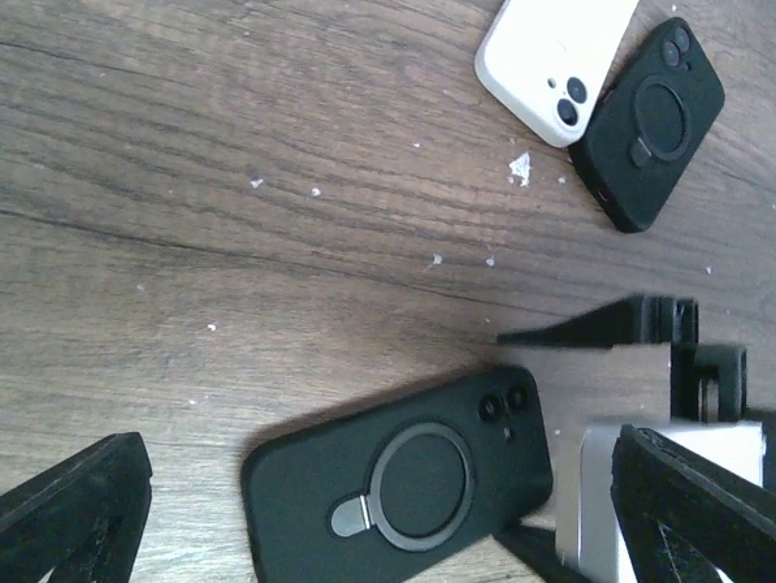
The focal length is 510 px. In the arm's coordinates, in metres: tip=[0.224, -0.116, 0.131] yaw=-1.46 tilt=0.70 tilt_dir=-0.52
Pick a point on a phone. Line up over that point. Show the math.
Phone: pixel (549, 46)
Where the gripper would land: (243, 392)
Error right in the image ≈ 0.161 m
Error up in the image ≈ 0.180 m
Image right, in the arm's axes = (cos(yaw), sin(yaw)) = (cos(-1.46), sin(-1.46)) = (0.111, -0.994)
Image up, in the arm's axes = (-sin(yaw), cos(yaw)) = (0.994, 0.111)
Move = error right × image right + error up × image up = 0.161 × (0.111, -0.994) + 0.180 × (0.994, 0.111) = (0.197, -0.140) m
Goal = tip + move = (0.224, -0.116) + (0.197, -0.140) = (0.421, -0.256) m
Distance to move = √(0.197² + (-0.140)²) = 0.242 m
Lined up already (within 0.02 m)? 0.242 ≥ 0.02, so no
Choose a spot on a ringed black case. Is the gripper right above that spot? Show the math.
Ringed black case: pixel (653, 120)
Where the gripper would land: (243, 392)
Error right in the image ≈ 0.249 m
Error up in the image ≈ 0.154 m
Image right, in the arm's axes = (cos(yaw), sin(yaw)) = (cos(-1.46), sin(-1.46)) = (0.111, -0.994)
Image up, in the arm's axes = (-sin(yaw), cos(yaw)) = (0.994, 0.111)
Move = error right × image right + error up × image up = 0.249 × (0.111, -0.994) + 0.154 × (0.994, 0.111) = (0.181, -0.230) m
Goal = tip + move = (0.224, -0.116) + (0.181, -0.230) = (0.405, -0.346) m
Distance to move = √(0.181² + (-0.230)²) = 0.293 m
Lined up (within 0.02 m)? 0.293 ≥ 0.02, so no
